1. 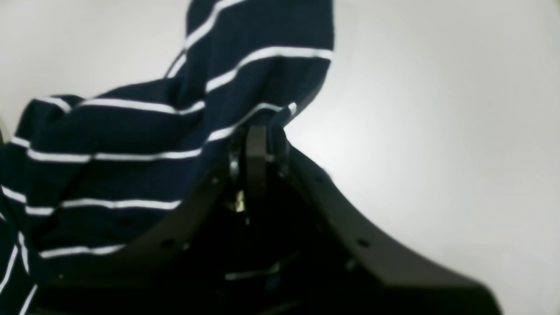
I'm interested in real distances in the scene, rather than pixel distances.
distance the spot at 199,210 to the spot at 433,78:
0.156 meters
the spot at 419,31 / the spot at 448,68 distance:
0.029 meters
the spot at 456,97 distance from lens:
0.145 meters
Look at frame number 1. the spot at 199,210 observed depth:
0.070 meters
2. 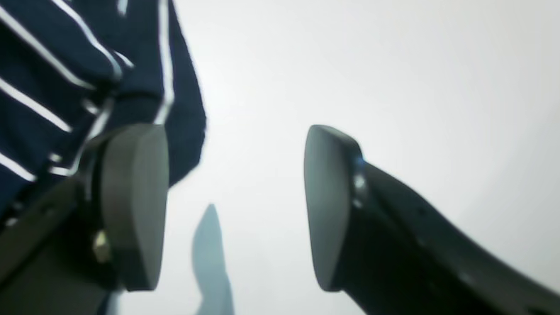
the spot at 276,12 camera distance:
0.225 meters
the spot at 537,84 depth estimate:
0.305 meters
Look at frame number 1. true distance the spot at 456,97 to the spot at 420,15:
0.057 meters
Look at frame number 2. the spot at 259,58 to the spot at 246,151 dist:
0.053 meters
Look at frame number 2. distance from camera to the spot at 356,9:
0.245 meters
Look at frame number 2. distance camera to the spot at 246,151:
0.214 meters
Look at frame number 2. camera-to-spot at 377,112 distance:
0.248 meters
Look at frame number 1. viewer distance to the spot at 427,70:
0.148 meters
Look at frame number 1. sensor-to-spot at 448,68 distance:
0.146 meters
